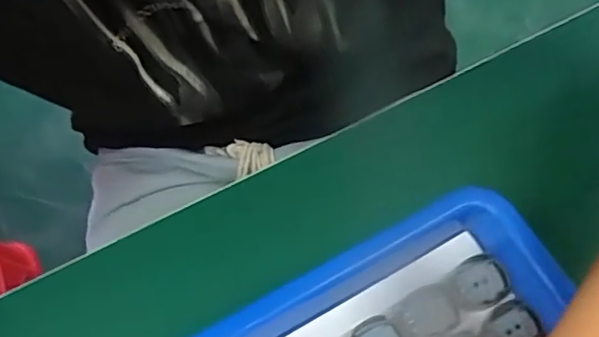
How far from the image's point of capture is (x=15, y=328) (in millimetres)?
281

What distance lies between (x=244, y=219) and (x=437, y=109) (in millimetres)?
139

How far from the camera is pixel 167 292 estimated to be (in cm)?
32.9

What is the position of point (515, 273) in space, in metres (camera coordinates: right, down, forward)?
(0.105, 0.051, 0.273)

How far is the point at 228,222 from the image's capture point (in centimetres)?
35.5

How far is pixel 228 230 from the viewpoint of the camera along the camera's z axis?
0.353 meters

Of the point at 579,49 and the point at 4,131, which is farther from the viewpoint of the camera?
the point at 4,131

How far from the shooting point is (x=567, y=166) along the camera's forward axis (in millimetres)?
344

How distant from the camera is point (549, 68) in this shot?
13.77 inches

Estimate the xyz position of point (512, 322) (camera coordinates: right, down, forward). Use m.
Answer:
(0.102, 0.074, 0.267)

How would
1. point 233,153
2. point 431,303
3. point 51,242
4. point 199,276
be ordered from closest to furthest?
1. point 431,303
2. point 199,276
3. point 233,153
4. point 51,242

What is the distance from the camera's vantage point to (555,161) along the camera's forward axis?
13.65 inches

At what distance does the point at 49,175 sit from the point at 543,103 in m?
1.011

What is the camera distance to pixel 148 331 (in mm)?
314

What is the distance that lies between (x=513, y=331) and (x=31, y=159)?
3.541 ft

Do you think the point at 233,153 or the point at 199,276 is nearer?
the point at 199,276

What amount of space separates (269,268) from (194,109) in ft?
0.369

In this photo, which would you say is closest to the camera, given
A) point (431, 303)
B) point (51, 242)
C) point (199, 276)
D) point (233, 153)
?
point (431, 303)

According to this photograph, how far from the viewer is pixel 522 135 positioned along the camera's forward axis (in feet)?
1.164

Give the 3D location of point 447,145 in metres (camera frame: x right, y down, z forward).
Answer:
(0.093, -0.014, 0.367)

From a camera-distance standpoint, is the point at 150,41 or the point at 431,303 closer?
the point at 431,303

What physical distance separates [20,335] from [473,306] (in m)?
0.224

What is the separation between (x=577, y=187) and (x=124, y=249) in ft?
0.871
